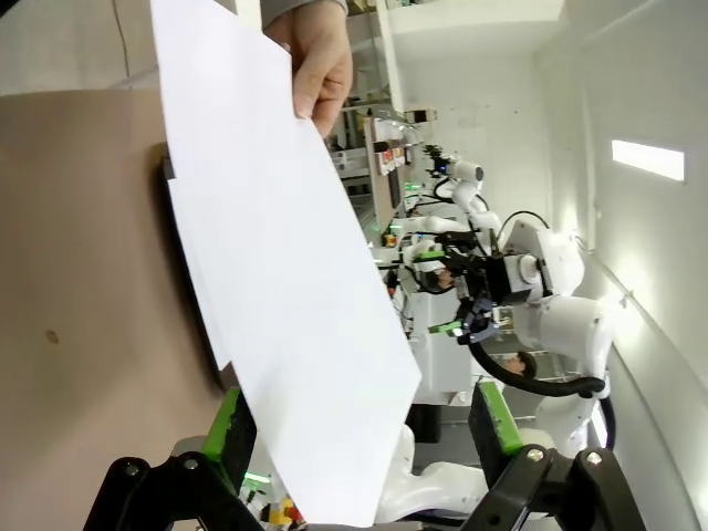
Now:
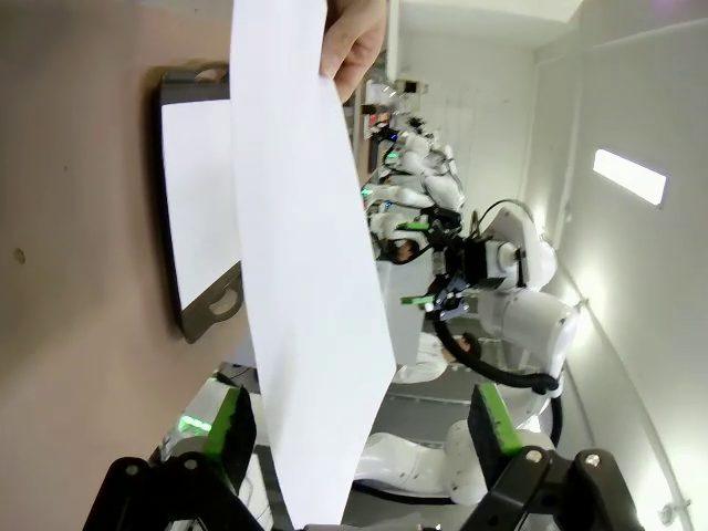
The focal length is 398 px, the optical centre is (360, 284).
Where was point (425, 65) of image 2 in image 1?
[430, 92]
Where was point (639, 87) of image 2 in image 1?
[638, 68]
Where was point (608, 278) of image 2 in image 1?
[649, 266]
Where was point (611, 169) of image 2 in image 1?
[630, 156]
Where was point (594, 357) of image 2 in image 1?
[649, 351]
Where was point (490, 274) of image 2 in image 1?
[514, 289]
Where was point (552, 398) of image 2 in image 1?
[600, 400]
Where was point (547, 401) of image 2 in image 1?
[596, 403]
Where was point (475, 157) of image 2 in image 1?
[497, 173]
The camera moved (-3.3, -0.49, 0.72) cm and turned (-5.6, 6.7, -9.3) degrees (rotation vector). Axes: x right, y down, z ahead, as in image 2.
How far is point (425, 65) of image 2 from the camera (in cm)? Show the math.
Same point in image 1: (430, 92)
Lens distortion: too large to triangulate
Depth ≈ 463.9 cm
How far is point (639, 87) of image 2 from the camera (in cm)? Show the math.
Same point in image 1: (638, 68)
Lens distortion: too large to triangulate
Depth ≈ 210.8 cm
